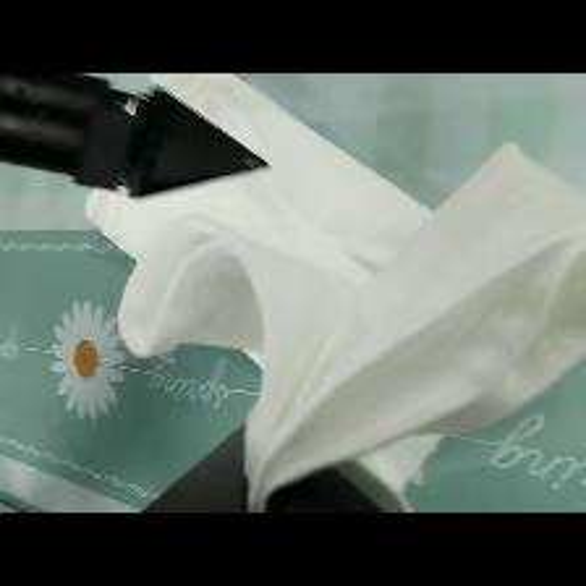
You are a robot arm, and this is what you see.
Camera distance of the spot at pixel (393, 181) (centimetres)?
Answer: ~42.1 centimetres
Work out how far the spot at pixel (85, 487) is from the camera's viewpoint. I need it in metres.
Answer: ~0.625 metres
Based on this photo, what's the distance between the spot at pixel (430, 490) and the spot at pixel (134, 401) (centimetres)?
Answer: ~29.6 centimetres
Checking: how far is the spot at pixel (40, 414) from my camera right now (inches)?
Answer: ~26.6 inches
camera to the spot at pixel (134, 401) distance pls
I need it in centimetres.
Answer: ~58.0 centimetres
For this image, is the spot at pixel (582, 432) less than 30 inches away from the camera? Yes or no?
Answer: Yes
